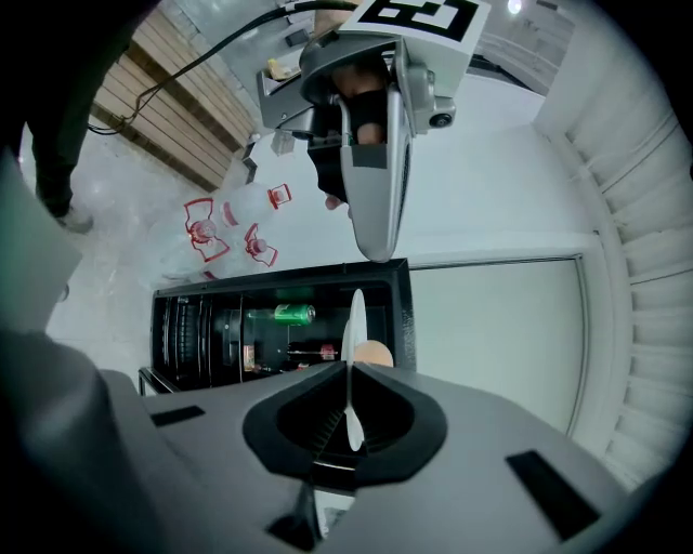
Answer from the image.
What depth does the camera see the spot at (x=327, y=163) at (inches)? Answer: about 5.0 inches
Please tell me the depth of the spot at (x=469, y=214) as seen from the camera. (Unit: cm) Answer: about 70.2 centimeters
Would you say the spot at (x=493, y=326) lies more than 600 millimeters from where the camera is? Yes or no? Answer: yes
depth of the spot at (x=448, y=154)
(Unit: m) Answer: about 0.828 meters
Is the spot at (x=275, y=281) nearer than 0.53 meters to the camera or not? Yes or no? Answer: yes
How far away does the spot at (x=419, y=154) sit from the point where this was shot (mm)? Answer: about 878 millimeters
